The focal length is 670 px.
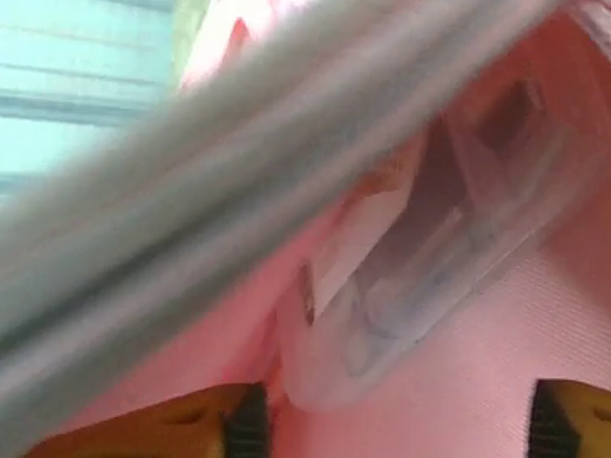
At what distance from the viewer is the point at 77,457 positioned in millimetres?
78

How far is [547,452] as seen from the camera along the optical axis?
0.09 meters

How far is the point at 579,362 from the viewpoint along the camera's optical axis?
116mm

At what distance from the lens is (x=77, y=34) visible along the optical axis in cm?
62.0

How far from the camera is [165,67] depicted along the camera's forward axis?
661 millimetres

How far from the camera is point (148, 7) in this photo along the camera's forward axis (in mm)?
643

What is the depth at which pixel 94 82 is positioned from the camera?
63.4cm

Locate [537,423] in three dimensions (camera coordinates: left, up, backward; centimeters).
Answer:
(-3.3, -2.8, -9.5)

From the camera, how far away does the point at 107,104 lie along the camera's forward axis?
25.32 inches

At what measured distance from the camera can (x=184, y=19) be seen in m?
0.57
